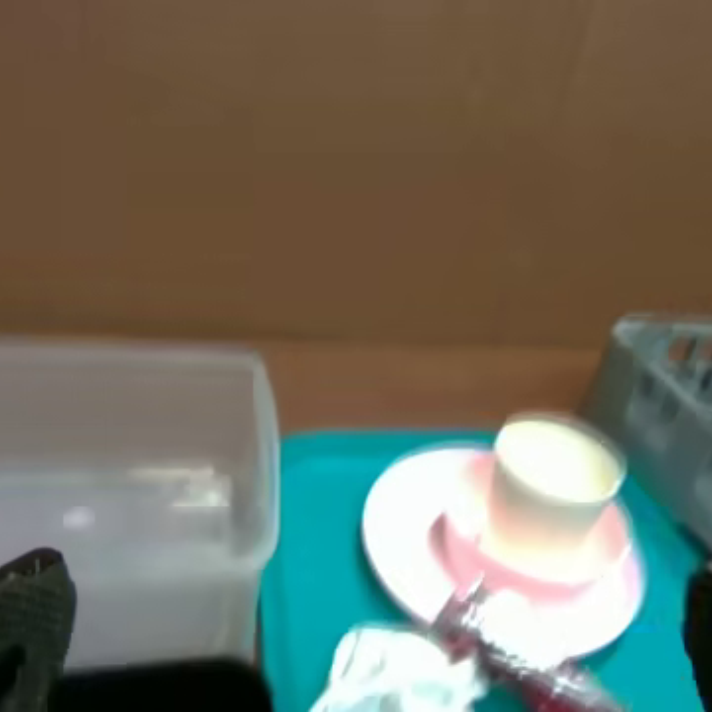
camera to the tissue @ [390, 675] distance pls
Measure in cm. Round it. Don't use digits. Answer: twenty-nine centimetres
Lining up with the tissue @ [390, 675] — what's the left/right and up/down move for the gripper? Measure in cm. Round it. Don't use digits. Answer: right: zero centimetres, down: nineteen centimetres
